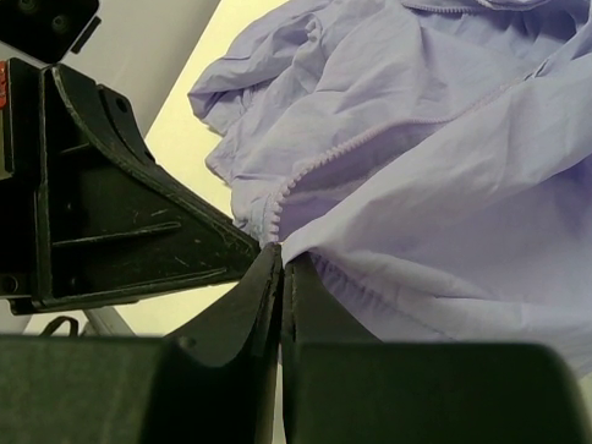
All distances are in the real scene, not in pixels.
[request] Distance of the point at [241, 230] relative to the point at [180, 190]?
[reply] Roughly 3.0cm.
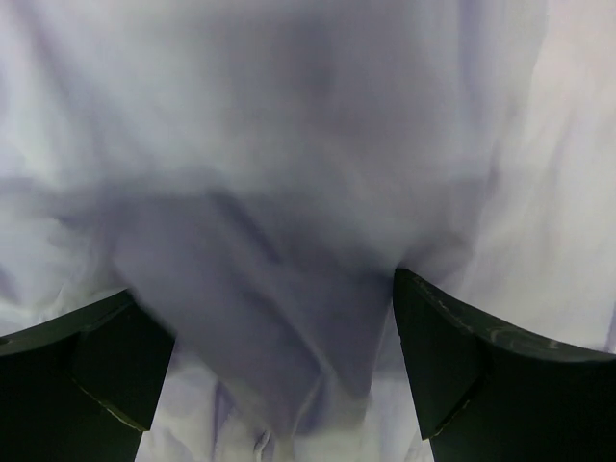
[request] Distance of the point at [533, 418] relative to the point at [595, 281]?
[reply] Roughly 10.7cm.
